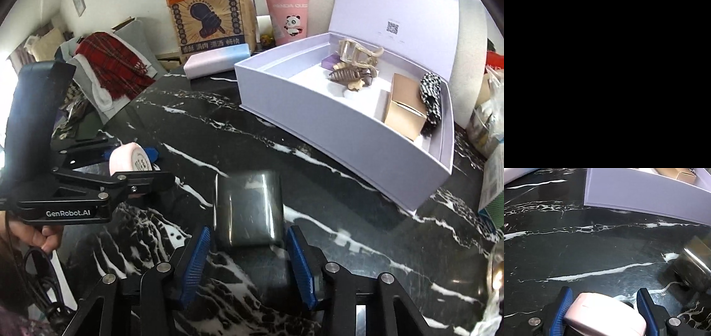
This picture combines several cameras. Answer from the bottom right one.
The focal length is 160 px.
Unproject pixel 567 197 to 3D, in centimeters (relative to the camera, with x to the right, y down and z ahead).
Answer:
(-5.1, -7.1, 19.6)

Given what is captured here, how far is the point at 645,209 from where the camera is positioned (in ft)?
0.658

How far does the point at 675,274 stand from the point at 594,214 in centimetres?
11.5

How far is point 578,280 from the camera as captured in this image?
0.136m

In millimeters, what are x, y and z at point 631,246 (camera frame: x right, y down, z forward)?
(25, -6, 170)

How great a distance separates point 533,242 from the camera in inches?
5.85

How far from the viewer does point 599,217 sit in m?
0.185

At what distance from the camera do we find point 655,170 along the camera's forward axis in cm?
29.8

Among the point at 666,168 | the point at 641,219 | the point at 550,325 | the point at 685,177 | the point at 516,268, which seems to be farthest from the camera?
the point at 666,168

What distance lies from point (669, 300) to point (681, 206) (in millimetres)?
129

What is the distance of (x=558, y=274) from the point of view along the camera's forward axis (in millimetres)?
135

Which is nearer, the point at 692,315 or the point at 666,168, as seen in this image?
the point at 692,315

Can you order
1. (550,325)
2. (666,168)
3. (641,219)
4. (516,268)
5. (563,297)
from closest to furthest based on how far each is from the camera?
(550,325) → (563,297) → (516,268) → (641,219) → (666,168)

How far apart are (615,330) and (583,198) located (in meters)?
0.171

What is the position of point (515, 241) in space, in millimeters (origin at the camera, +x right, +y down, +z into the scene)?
(-94, -10, 144)

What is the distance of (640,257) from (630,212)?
0.229 feet

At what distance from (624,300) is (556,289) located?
5.8cm

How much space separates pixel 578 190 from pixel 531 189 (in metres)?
0.067

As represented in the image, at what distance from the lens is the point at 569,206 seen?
18.7 centimetres

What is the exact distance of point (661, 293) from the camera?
0.476 feet

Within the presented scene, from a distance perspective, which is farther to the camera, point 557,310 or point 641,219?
point 641,219

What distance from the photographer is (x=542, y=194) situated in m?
0.192

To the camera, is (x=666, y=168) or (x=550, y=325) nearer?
(x=550, y=325)
